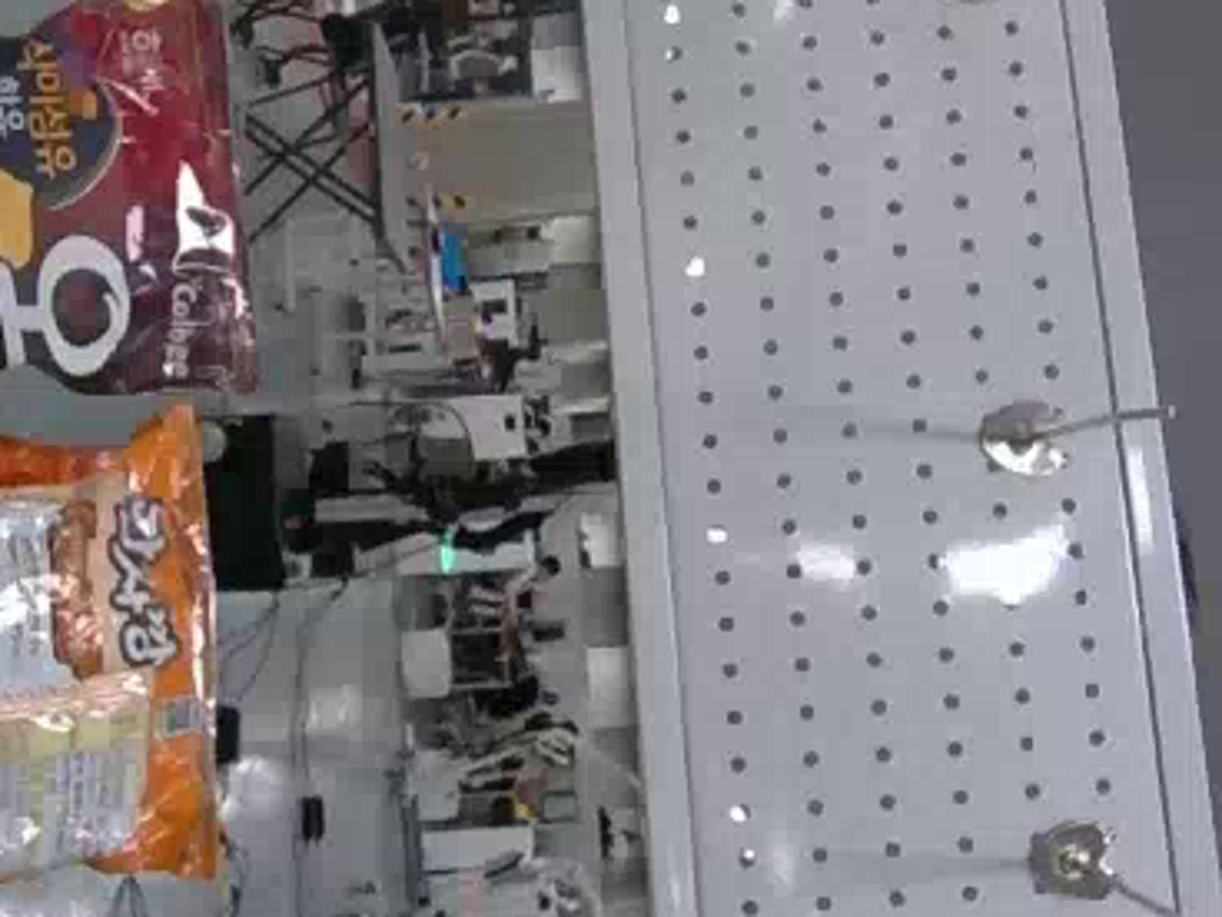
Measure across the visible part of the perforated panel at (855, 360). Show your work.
True size: about 19.1 cm
Opposite edges: (619, 390), (1146, 324)
Size in pixels = sqrt((1146 - 619)^2 + (390 - 324)^2) = 531 px
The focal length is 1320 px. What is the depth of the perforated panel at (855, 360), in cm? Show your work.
Depth = focal length * true size / size in pixels = 1320 * 19.1 / 531 = 47.5 cm
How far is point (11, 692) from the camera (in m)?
0.42
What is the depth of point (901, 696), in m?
0.46
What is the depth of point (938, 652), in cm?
45.7
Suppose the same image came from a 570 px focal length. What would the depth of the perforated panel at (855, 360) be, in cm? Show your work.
Depth = focal length * true size / size in pixels = 570 * 19.1 / 531 = 20.5 cm
